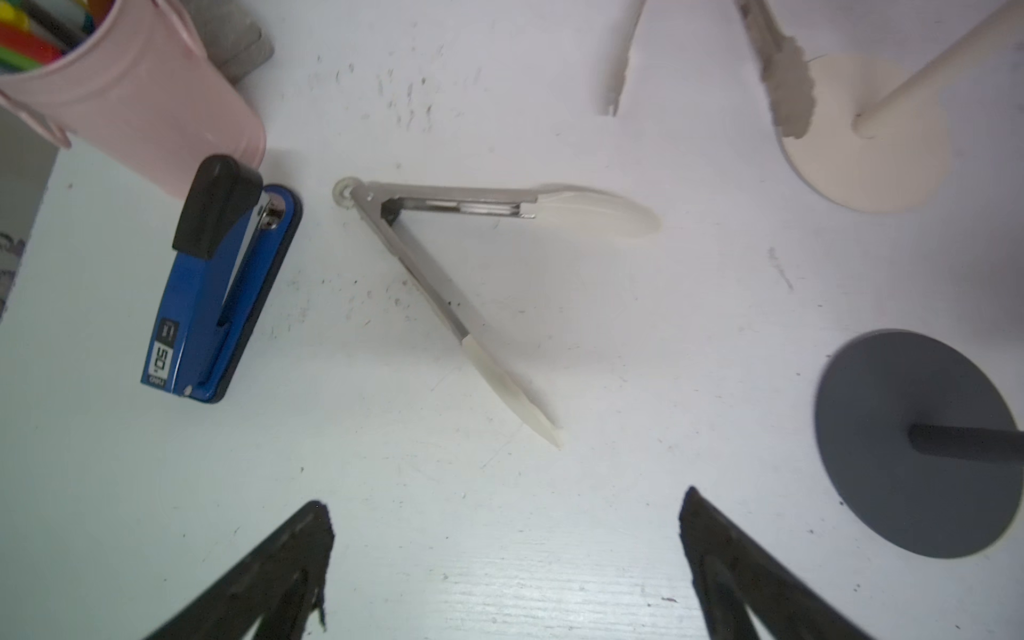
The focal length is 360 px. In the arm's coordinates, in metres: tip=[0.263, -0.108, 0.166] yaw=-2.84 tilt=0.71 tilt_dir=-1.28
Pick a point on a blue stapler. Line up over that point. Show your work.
Blue stapler: at (222, 293)
Going straight down, the gripper lands at: (504, 453)
Gap right in the image ~ -0.183 m
Gap up in the image ~ 0.097 m
Image right, in the arm's axes = (cos(yaw), sin(yaw)) = (cos(-2.84), sin(-2.84)) = (-0.955, -0.297)
Image up, in the arm's axes = (-sin(yaw), cos(yaw)) = (0.297, -0.955)
Move = gap right * image right + gap up * image up = -0.183 * (-0.955, -0.297) + 0.097 * (0.297, -0.955) = (0.204, -0.038) m
Goal = tip + move = (0.263, -0.108) + (0.204, -0.038) = (0.467, -0.146) m
Length of the move = sqrt(0.204**2 + (-0.038)**2) = 0.208 m
Lined up before moving (within 0.02 m)? 0.208 >= 0.02, so no
